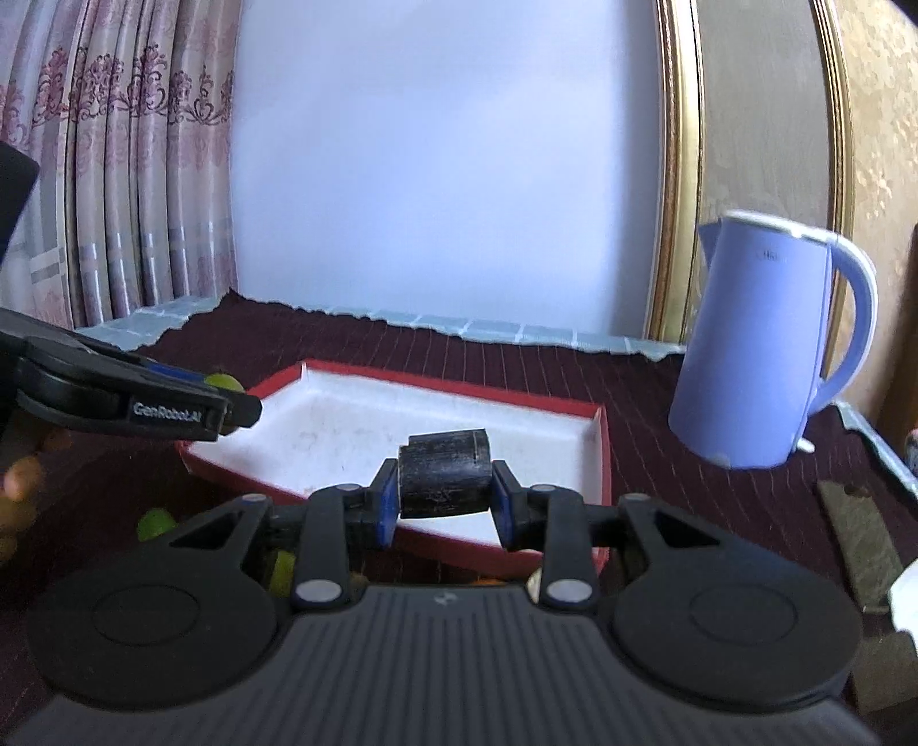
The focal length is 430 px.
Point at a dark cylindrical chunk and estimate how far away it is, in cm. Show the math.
Location: (444, 470)
Opposite edges: (441, 432), (448, 515)
Apparent size = sqrt((448 - 441)^2 + (515 - 432)^2) = 83 px
True size ≈ 2.7 cm
Depth = focal length * true size / apparent size = 430 * 2.7 / 83 = 14.0 cm
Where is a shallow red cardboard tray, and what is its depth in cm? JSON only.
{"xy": [330, 423], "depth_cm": 39.6}
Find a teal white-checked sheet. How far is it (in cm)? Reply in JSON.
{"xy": [132, 333], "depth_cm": 65.1}
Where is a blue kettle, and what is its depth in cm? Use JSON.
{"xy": [750, 384], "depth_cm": 30.8}
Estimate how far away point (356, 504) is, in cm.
9.4
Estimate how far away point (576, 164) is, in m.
0.786
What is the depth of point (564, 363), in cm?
55.1
